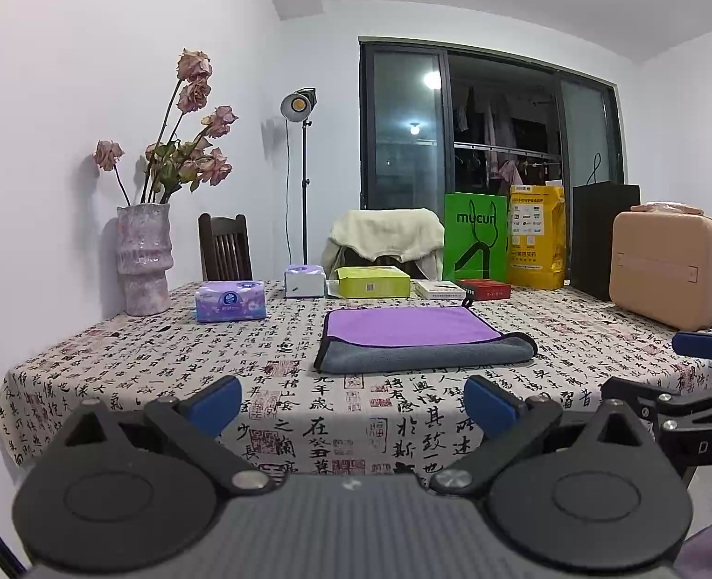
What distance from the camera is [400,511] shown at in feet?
0.17

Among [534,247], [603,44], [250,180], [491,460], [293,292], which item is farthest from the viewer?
[603,44]

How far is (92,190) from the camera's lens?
57.0 cm

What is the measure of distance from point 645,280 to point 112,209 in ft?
4.02

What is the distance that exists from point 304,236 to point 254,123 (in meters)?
0.78

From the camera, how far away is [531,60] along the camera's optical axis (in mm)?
2168

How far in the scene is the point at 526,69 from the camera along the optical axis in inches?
91.60

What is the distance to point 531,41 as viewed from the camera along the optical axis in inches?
83.34

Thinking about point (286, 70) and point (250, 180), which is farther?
point (286, 70)

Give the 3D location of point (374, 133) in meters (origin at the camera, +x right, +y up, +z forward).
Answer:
(0.136, 1.147, 2.383)

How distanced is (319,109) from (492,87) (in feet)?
7.75

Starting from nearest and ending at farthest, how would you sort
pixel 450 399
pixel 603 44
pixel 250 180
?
1. pixel 450 399
2. pixel 250 180
3. pixel 603 44

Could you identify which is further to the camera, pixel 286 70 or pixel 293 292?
pixel 286 70

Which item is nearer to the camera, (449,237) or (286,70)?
(449,237)

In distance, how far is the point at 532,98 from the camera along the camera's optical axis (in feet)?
11.11

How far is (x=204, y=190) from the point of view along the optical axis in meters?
1.20

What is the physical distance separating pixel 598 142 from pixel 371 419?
3.29m

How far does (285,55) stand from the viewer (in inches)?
84.33

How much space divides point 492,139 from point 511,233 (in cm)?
294.5

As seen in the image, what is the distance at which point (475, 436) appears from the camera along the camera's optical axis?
1.096ft

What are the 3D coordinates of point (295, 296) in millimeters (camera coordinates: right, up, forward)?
(-149, -18, 854)

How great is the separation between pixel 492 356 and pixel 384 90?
2.48 meters

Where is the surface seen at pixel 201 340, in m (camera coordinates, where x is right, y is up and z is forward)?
(-0.254, -0.084, 0.529)
